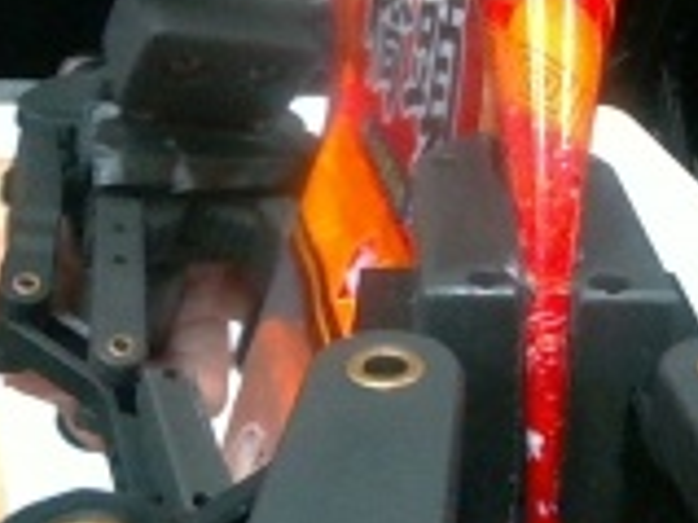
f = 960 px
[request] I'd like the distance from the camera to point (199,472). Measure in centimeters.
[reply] Roughly 16.7 cm
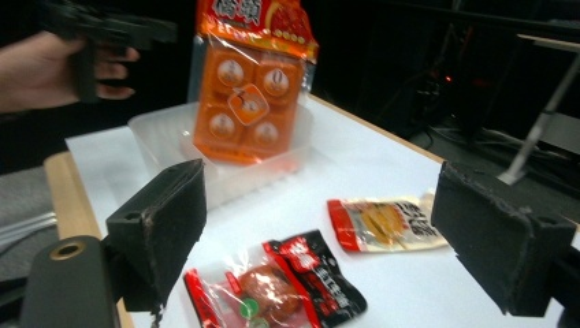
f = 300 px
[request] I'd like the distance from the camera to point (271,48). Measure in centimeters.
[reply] Roughly 44.1 cm
